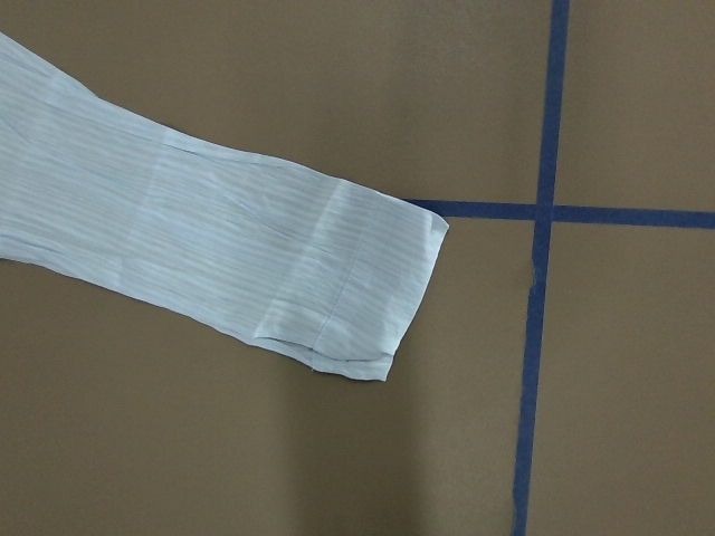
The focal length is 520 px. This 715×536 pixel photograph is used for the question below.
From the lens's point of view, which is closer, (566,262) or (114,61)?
(566,262)

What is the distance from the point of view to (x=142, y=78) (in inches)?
13.89

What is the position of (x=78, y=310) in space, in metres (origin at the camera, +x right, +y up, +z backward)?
(-0.200, -0.032, -0.369)

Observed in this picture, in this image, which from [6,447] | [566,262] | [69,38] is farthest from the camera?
[6,447]

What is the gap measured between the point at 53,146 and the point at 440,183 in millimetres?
273

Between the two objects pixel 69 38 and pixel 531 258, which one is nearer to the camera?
pixel 531 258

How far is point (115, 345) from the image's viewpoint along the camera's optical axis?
365 millimetres

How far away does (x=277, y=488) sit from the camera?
0.350 m

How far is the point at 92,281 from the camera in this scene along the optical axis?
36.3cm

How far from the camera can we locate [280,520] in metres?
0.351

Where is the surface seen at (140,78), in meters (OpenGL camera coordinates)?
(-0.150, 0.128, -0.353)

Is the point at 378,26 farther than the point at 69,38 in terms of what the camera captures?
No

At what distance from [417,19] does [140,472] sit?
0.359m

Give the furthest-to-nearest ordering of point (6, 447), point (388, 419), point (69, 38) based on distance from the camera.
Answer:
point (6, 447)
point (69, 38)
point (388, 419)

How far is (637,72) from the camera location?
0.996 ft

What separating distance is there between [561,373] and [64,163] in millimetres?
363

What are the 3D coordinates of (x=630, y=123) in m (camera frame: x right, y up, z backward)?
(0.161, 0.085, -0.306)

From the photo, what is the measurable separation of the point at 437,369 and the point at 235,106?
0.714 feet

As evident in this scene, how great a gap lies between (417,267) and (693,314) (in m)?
0.165

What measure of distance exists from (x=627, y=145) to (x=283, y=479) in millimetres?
305

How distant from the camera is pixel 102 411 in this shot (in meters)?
0.369

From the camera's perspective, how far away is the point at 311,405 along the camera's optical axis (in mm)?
346

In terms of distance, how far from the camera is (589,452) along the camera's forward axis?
318 millimetres
